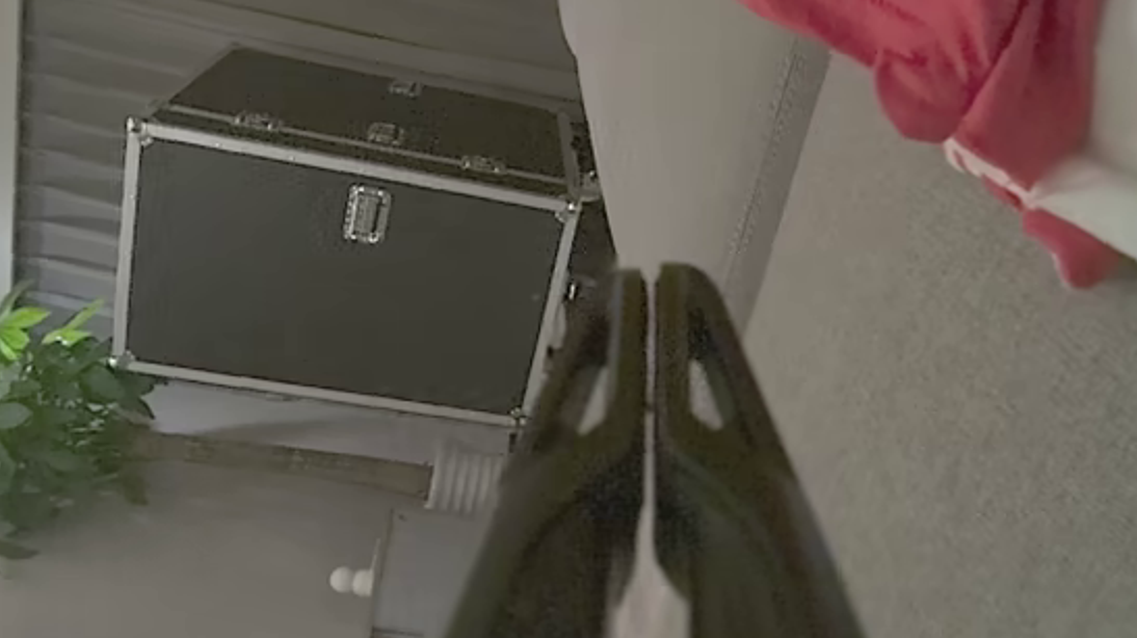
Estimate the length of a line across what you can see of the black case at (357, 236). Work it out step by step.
Physical span ≈ 115.2 cm
Edges: (125, 199), (566, 270)
Span in the image = √((566 − 125)² + (270 − 199)²) = 447 px
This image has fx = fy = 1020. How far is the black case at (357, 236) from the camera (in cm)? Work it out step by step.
Depth = focal length × physical span / span in the image = 1020 × 115.2 / 447 = 262.9 cm
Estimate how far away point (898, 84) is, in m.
0.196
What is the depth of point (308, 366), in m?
2.865
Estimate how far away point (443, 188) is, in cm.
272.1
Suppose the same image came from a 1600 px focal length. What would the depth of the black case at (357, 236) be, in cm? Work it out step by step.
Depth = focal length × physical span / span in the image = 1600 × 115.2 / 447 = 412.3 cm
